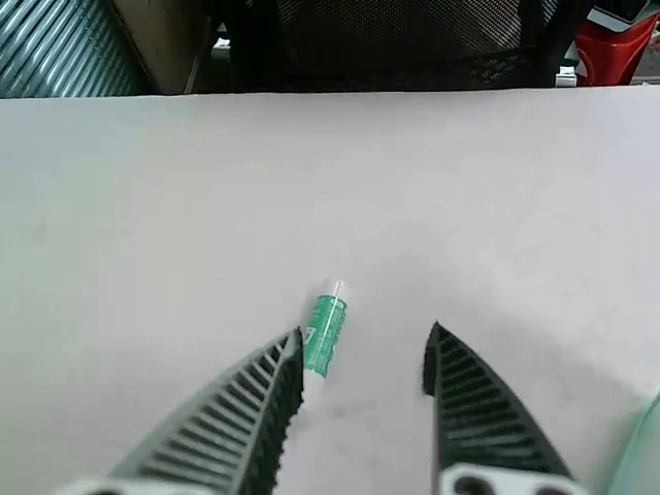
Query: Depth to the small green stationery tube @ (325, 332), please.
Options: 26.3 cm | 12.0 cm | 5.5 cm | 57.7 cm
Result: 26.3 cm
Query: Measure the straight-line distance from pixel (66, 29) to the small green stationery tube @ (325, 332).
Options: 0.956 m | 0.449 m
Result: 0.956 m
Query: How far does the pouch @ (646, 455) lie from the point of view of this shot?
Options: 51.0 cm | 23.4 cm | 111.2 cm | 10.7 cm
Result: 23.4 cm
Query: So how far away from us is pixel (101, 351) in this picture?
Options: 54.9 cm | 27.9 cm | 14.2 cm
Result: 27.9 cm
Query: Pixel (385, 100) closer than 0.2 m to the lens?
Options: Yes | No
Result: No
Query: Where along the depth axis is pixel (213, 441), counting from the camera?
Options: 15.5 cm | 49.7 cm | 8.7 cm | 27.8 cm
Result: 8.7 cm
